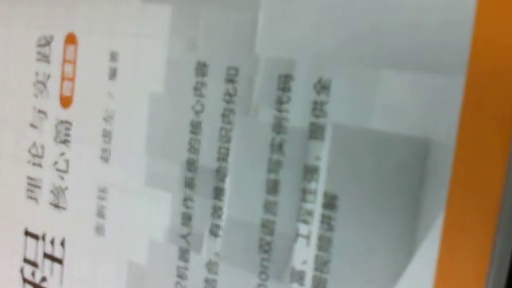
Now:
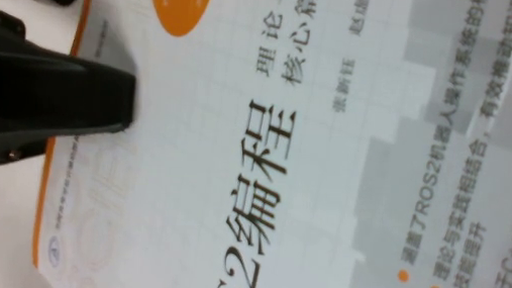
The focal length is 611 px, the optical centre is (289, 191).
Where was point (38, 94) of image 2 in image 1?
out of view
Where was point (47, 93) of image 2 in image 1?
out of view
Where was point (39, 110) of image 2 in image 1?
out of view
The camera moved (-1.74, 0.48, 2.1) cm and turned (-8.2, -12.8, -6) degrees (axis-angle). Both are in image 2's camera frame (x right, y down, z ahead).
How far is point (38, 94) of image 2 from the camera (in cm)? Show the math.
In image 1: out of view, so can't triangulate
Depth by eye ≈ 22.2 cm
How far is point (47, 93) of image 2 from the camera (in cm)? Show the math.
In image 1: out of view, so can't triangulate
Depth by eye ≈ 22.3 cm
